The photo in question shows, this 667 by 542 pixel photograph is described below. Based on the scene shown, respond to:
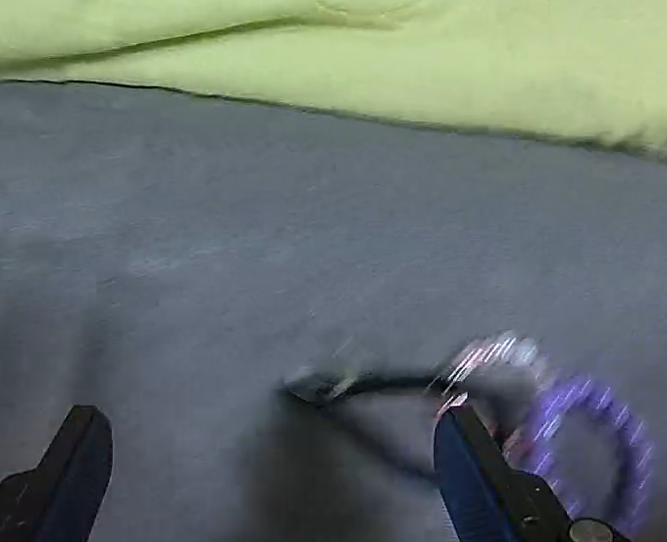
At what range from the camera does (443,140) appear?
285mm

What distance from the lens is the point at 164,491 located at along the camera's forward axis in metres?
0.151

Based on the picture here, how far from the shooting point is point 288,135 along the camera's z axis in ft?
0.863

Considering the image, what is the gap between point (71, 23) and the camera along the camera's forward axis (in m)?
0.234

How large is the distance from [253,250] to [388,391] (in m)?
0.070

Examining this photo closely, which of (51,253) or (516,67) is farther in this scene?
(516,67)

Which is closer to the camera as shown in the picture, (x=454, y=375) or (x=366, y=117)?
(x=454, y=375)

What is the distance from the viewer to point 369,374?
19.0 centimetres

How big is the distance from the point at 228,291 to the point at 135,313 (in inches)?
1.26

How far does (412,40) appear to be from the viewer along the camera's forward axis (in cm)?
28.1

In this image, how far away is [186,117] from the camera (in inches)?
10.12

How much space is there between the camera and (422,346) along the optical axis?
0.202 meters

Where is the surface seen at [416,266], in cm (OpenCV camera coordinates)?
(3.1, -0.2, 22.6)

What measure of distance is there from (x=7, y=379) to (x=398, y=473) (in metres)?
0.120

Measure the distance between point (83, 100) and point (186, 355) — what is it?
0.146m

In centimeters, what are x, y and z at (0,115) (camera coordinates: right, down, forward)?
(-14.9, -7.1, 23.5)

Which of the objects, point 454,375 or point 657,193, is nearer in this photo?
point 454,375

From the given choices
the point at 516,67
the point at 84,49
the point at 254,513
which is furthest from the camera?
the point at 516,67

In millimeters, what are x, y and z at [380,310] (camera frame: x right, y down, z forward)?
(16, 14, 207)

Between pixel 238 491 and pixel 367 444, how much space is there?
41 millimetres

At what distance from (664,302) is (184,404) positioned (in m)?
0.210

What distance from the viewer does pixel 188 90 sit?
27.1cm

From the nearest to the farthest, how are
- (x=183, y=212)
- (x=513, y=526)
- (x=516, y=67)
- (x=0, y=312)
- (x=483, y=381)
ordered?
(x=513, y=526) < (x=0, y=312) < (x=483, y=381) < (x=183, y=212) < (x=516, y=67)
